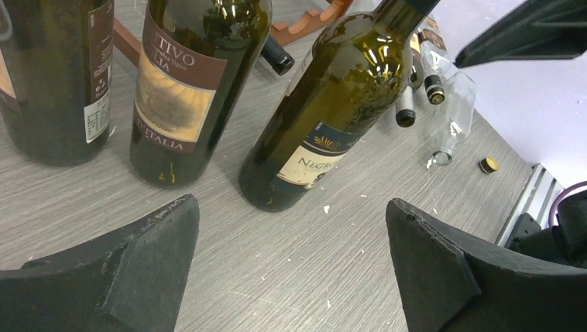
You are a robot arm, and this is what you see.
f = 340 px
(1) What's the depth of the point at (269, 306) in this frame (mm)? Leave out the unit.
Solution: 305
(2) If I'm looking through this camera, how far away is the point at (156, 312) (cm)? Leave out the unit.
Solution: 10.6
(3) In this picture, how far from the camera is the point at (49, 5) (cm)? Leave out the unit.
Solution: 17.3
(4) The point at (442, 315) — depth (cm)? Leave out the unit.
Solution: 9.2
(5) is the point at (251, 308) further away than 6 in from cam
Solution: Yes
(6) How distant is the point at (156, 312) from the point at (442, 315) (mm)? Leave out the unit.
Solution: 86
